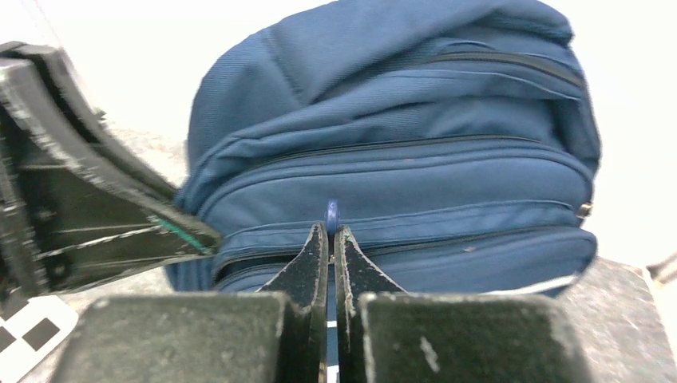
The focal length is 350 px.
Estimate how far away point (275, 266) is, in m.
0.176
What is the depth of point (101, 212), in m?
0.159
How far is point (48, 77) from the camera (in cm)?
14.0
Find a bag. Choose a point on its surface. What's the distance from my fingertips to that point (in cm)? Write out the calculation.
Where the fingertips would meet: at (333, 231), depth ≈ 15.0 cm
Bag: at (402, 108), depth ≈ 16.0 cm
Ahead = object depth - fingertip depth = 16.0 - 15.0 = 1.0 cm
Right of the fingertips ≈ 3.2 cm
Down from the fingertips ≈ -5.6 cm
Distance = √(ahead² + right² + down²) = √(1.0² + 3.2² + (-5.6)²) = 6.5 cm
